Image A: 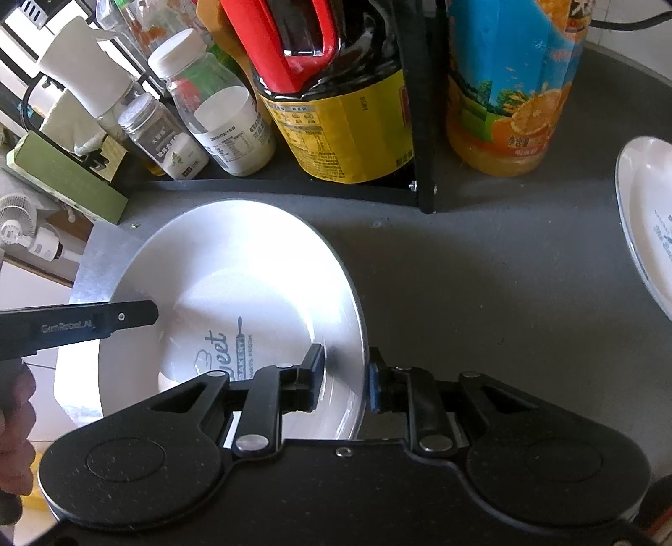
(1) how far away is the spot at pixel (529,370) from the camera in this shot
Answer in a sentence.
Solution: Its depth is about 169 millimetres.
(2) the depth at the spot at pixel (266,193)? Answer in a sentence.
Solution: I'd estimate 254 millimetres.
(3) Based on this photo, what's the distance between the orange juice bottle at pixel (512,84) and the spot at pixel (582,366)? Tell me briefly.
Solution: Just about 181 millimetres.
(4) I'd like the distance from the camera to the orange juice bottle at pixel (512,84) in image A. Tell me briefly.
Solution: Roughly 124 millimetres from the viewpoint.
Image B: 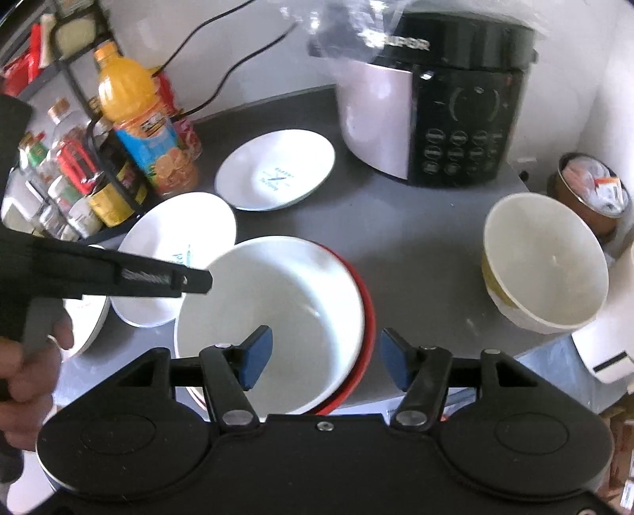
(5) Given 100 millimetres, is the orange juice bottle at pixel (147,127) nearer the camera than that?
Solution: no
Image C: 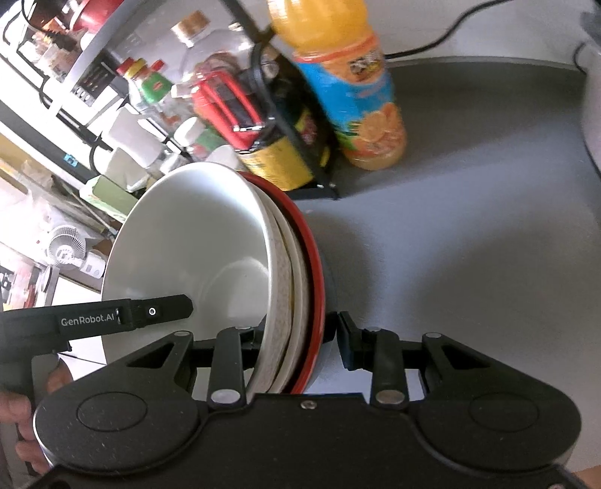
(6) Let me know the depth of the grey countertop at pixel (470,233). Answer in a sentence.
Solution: It's roughly 257 millimetres from the lens.
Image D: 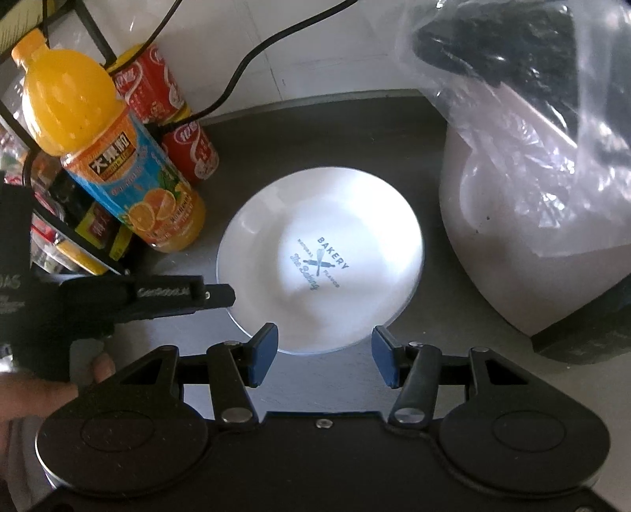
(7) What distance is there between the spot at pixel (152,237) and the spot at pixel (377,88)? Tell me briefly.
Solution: Roughly 308 millimetres in a straight line.
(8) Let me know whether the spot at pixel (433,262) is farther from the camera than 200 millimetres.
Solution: yes
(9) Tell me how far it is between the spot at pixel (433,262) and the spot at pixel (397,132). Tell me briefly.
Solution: Around 174 millimetres, point to point.
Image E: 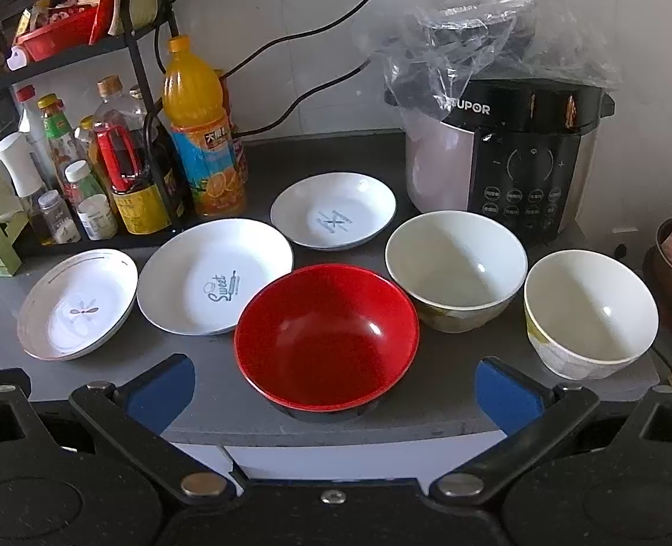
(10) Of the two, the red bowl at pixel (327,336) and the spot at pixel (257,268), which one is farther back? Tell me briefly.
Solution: the spot at pixel (257,268)
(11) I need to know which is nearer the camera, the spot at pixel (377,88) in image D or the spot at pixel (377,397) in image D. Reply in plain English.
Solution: The spot at pixel (377,397) in image D, by the look of it.
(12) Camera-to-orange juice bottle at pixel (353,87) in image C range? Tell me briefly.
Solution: Somewhere near 224 millimetres.
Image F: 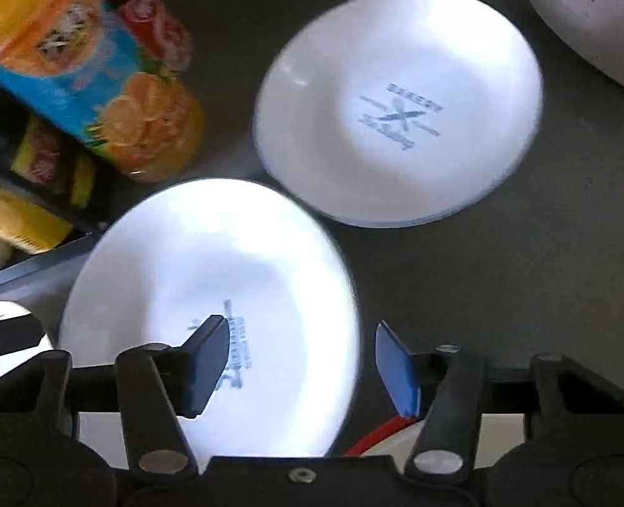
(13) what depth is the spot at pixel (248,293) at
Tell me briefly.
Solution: Looks like 283 millimetres.
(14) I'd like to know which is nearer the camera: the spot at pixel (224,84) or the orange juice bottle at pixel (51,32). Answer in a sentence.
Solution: I'd say the orange juice bottle at pixel (51,32).
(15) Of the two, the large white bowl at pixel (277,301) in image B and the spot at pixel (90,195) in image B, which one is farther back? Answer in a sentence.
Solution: The spot at pixel (90,195) in image B is further away.
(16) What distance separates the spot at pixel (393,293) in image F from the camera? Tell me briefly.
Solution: Roughly 259 millimetres from the viewpoint.
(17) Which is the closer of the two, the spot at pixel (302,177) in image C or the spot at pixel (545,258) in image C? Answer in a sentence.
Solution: The spot at pixel (545,258) in image C is closest.
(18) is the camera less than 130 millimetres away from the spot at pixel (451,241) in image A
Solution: no
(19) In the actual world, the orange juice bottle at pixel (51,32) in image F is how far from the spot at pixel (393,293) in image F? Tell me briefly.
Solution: Roughly 241 millimetres.
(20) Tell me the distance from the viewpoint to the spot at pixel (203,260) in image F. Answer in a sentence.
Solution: Its depth is about 298 millimetres.
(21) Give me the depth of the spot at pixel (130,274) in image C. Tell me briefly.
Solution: Roughly 162 millimetres from the viewpoint.
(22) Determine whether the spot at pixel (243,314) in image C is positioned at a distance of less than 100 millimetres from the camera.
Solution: no
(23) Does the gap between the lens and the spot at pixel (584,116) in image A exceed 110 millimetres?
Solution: yes
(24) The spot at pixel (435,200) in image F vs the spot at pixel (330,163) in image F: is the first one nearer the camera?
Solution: yes
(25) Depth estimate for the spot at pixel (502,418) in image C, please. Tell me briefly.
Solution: 41 millimetres, roughly.
